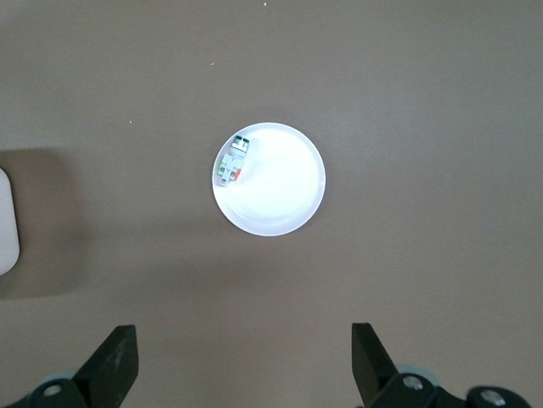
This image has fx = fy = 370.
Q: So how far away from us is the point at (192,8) in this picture, in metres?
A: roughly 0.585 metres
Q: distance from camera to the point at (131,395), in metres?
A: roughly 0.651 metres
Q: Using depth, how far is the point at (457,302) from the point at (192,8), in metres?
A: roughly 0.663 metres
Q: Depth reading at the point at (457,302), in metres?
A: roughly 0.622 metres
Q: Judge whether the point at (539,95) lies more than 0.4 metres away from the camera.
A: yes
Q: From the camera's point of view, is the point at (80,166) more than 0.4 metres away?
A: yes
Q: Camera-to-point at (481,288) range, in metres?
A: roughly 0.618 metres
